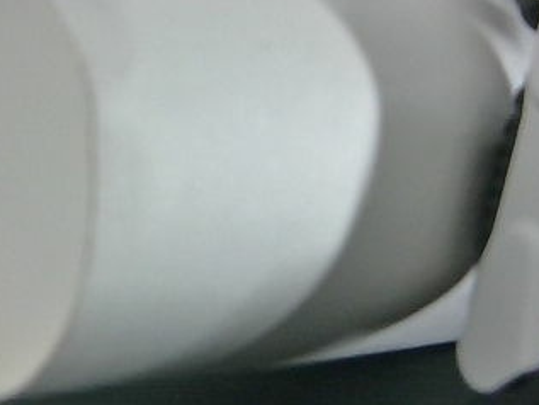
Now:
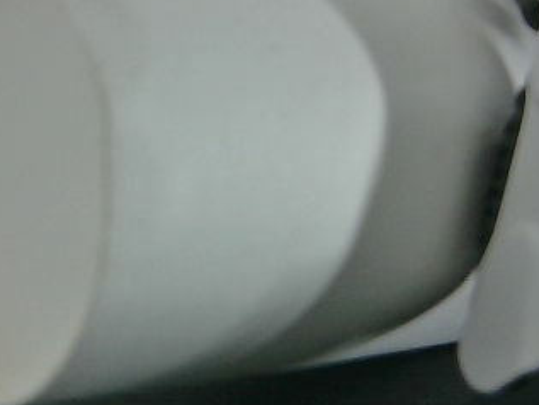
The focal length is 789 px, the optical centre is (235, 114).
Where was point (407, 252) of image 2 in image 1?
moved
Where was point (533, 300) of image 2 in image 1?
moved
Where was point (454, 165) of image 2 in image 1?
moved
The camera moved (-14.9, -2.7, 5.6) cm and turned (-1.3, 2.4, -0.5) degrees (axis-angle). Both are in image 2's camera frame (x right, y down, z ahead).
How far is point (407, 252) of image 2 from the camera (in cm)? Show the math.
Match in image 1: it moved, so can't triangulate
Estimated depth ≈ 9.9 cm
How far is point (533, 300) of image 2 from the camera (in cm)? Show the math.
Match in image 1: it moved, so can't triangulate
Estimated depth ≈ 8.9 cm
